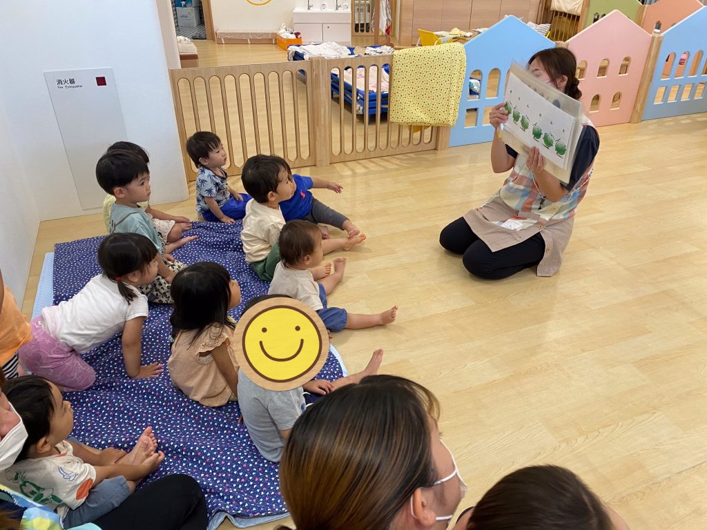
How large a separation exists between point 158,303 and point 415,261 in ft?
4.04

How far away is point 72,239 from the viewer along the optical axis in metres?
2.81

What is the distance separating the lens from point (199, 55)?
6.74 meters

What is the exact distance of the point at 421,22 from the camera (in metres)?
7.07

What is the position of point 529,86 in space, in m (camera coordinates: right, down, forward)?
(0.75, -0.76, 2.19)

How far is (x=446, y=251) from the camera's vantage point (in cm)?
268

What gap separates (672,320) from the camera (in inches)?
86.0

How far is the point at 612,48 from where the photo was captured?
400cm

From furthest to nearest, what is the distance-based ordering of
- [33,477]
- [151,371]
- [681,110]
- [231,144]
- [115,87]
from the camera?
[681,110]
[231,144]
[115,87]
[151,371]
[33,477]

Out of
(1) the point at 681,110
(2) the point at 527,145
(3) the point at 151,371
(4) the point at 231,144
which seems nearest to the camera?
(3) the point at 151,371

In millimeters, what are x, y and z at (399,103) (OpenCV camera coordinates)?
(322, -1135, 3607)

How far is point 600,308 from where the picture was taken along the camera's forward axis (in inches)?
89.1

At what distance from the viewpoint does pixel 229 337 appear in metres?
1.61

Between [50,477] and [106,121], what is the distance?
2155 millimetres

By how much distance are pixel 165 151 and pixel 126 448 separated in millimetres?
1917

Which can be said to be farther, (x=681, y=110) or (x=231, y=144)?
(x=681, y=110)

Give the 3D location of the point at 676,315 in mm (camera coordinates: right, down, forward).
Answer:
(1387, 218, 2211)

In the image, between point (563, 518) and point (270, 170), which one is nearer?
point (563, 518)

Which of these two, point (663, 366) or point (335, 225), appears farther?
point (335, 225)

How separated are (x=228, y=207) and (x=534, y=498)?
2534 mm

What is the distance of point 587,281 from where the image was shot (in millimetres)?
2445

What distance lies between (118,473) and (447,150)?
3.19 metres

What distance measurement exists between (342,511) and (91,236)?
261cm
